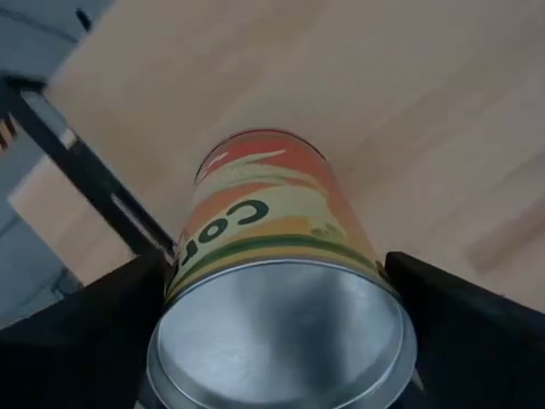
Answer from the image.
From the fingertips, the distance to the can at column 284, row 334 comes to two centimetres.
